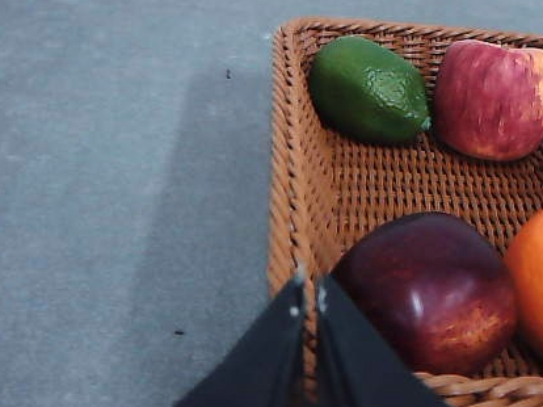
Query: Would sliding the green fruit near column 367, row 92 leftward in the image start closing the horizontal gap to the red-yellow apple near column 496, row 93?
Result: no
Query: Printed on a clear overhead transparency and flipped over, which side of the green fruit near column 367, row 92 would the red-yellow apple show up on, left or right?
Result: left
